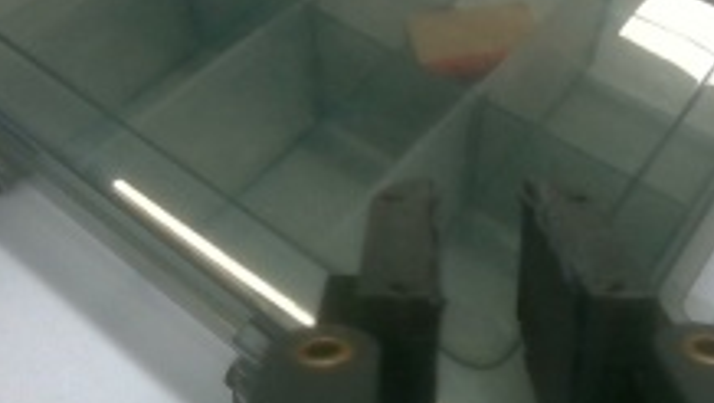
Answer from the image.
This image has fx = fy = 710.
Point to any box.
(263, 40)
